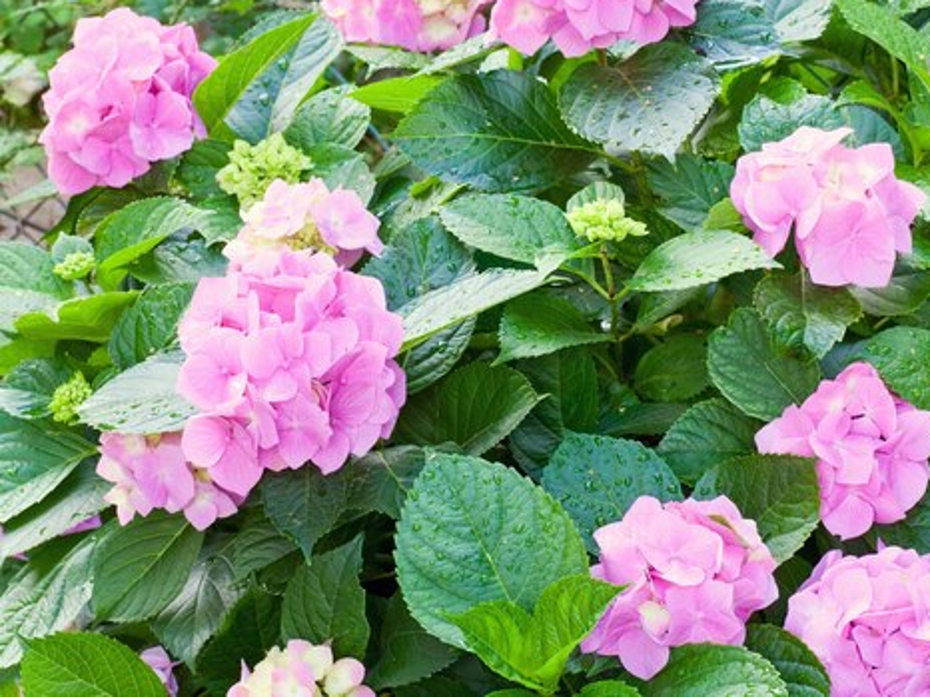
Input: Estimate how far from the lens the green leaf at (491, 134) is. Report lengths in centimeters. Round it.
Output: about 159 cm
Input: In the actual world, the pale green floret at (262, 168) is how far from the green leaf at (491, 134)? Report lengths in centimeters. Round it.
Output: about 17 cm
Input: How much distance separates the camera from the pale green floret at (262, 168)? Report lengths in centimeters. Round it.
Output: about 165 cm
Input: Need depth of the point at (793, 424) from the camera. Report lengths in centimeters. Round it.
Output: about 145 cm
